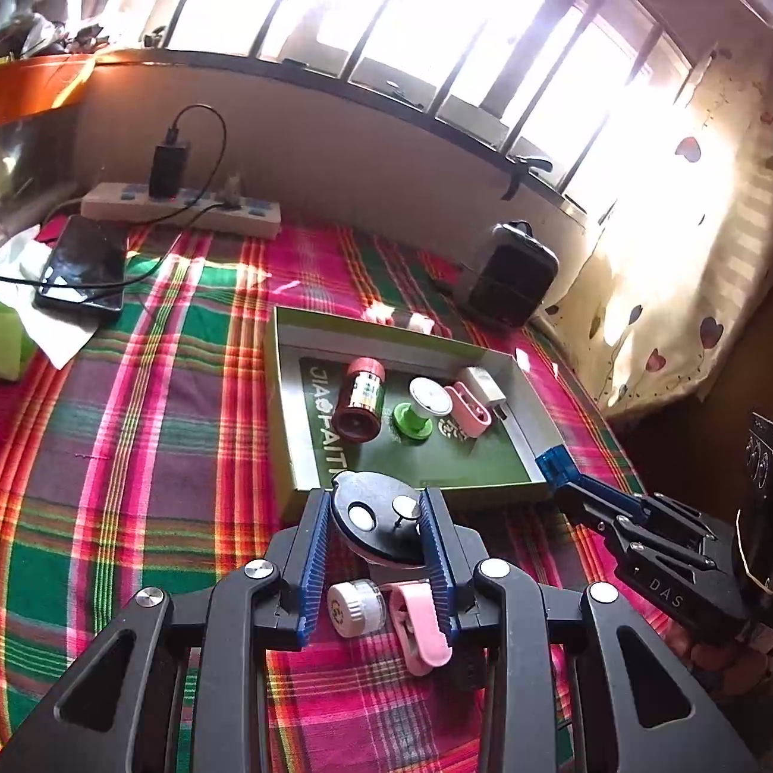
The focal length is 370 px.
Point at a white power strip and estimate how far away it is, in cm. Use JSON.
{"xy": [126, 202], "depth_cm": 30.0}
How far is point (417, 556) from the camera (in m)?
0.110
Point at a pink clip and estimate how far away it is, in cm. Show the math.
Location: (470, 414)
Edge pixels: (445, 387), (484, 431)
Size in pixels = √((484 − 445)² + (431 − 387)²) = 59 px
Actual size ≈ 4.9 cm
Depth = focal length × actual size / size in pixels = 370 × 4.9 / 59 = 30.7 cm
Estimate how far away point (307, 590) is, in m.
0.073
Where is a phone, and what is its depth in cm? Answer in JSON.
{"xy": [90, 248], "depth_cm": 23.3}
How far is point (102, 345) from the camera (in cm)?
20.4
